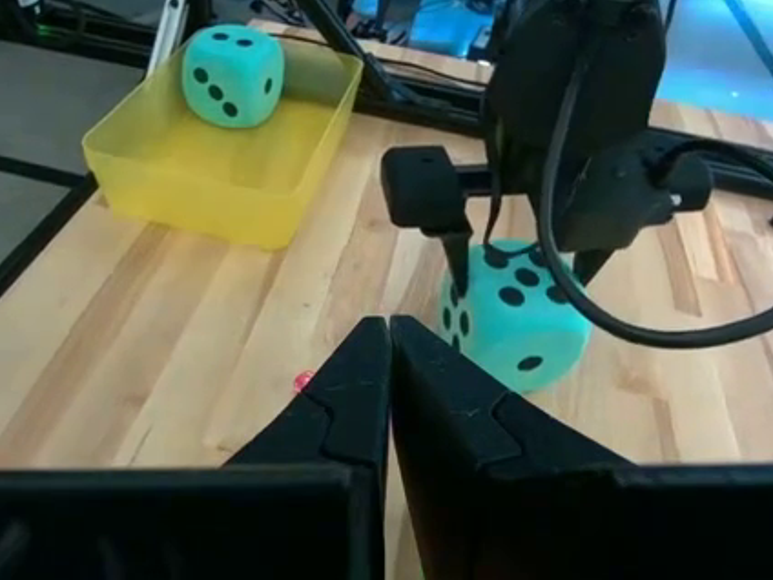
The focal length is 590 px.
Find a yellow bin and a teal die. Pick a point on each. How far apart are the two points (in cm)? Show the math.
Yellow bin: pixel (239, 207), depth ≈ 47.1 cm
Teal die: pixel (234, 59), depth ≈ 57.4 cm
Offset in the image plane ≈ 15.3 cm
Depth offset = 57.4 - 47.1 = 10.3 cm
Distance = sqrt(offset in the image plane^2 + depth offset^2) = sqrt(15.3^2 + 10.3^2) = 18.4 cm
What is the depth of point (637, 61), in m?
0.248
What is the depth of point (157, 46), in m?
0.626
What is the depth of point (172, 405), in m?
0.389
